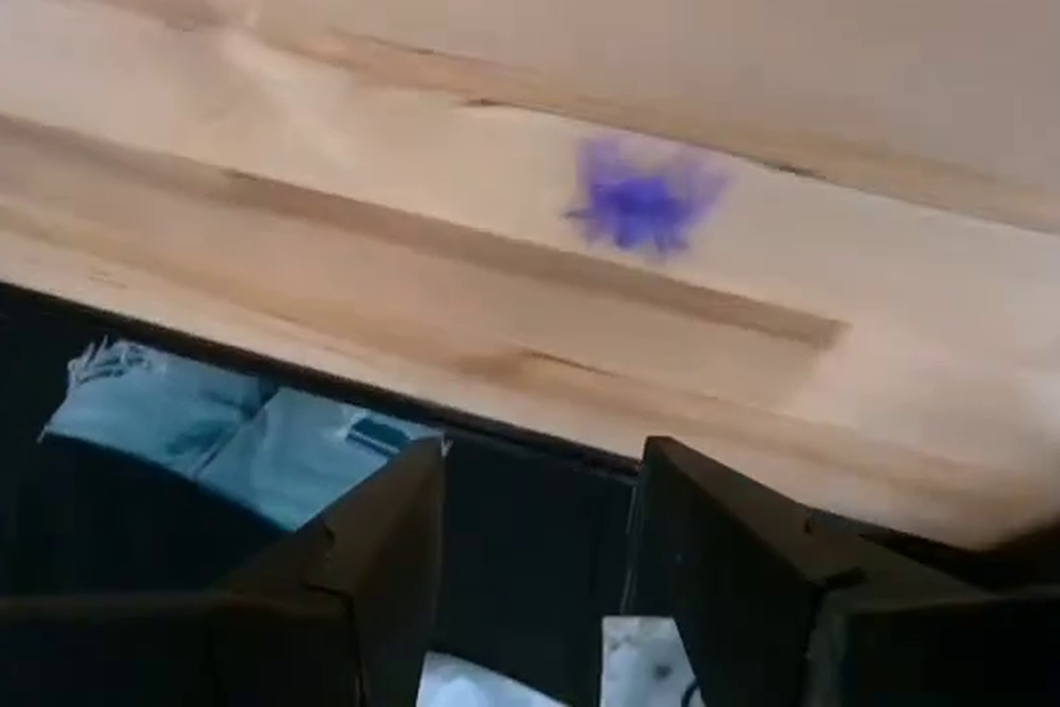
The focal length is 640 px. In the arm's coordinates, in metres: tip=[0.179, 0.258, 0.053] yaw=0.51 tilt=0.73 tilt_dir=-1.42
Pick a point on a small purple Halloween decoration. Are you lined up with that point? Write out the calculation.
Small purple Halloween decoration: pixel (644, 197)
Where the gripper would land if it went straight down: (618, 241)
Error right in the image ≈ 0.003 m
Error up in the image ≈ 0.013 m
Image right, in the arm's axes = (cos(yaw), sin(yaw)) = (cos(0.51), sin(0.51)) = (0.873, 0.488)
Image up, in the arm's axes = (-sin(yaw), cos(yaw)) = (-0.488, 0.873)
Move = error right × image right + error up × image up = 0.003 × (0.873, 0.488) + 0.013 × (-0.488, 0.873) = (-0.004, 0.013) m
Target = tip + move = (0.179, 0.258) + (-0.004, 0.013) = (0.175, 0.271) m
Distance to move = √((-0.004)² + 0.013²) = 0.014 m
Lined up (within 0.02 m)? 0.014 < 0.02, so yes
